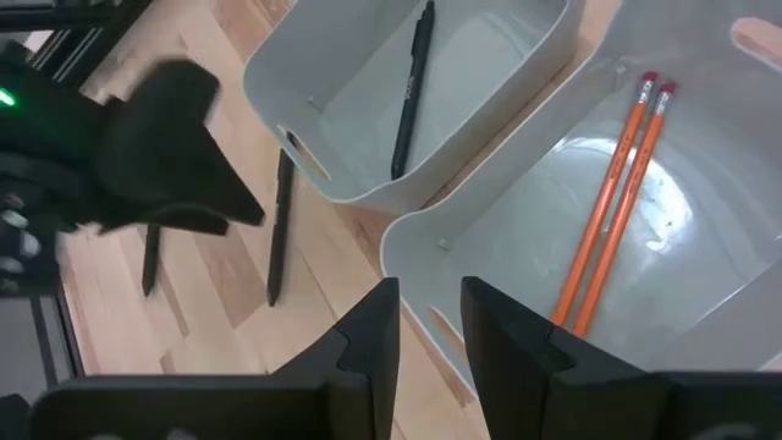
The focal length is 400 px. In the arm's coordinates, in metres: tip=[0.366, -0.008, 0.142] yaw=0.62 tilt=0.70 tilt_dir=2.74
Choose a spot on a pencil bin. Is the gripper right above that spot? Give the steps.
Pencil bin: pixel (708, 269)
Going straight down, the gripper lands at: (508, 302)
Error right in the image ≈ 0.103 m
Error up in the image ≈ 0.016 m
Image right, in the arm's axes = (cos(yaw), sin(yaw)) = (cos(0.62), sin(0.62)) = (0.814, 0.581)
Image up, in the arm's axes = (-sin(yaw), cos(yaw)) = (-0.581, 0.814)
Move = error right × image right + error up × image up = 0.103 × (0.814, 0.581) + 0.016 × (-0.581, 0.814) = (0.075, 0.073) m
New position = tip + move = (0.366, -0.008) + (0.075, 0.073) = (0.441, 0.065) m
Length of the move = √(0.075² + 0.073²) = 0.105 m
Lined up (within 0.02 m)? 0.105 ≥ 0.02, so no
